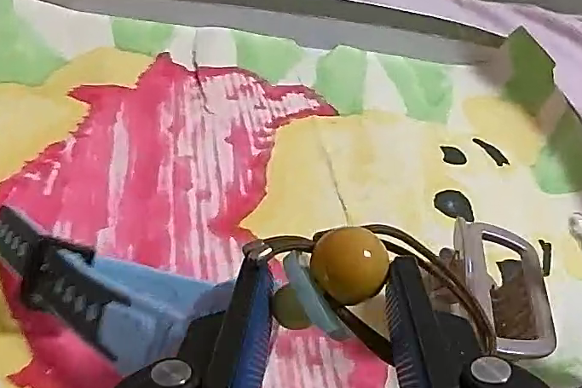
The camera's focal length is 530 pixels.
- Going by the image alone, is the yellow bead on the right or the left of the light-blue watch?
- Right.
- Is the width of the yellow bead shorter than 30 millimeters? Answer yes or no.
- Yes.
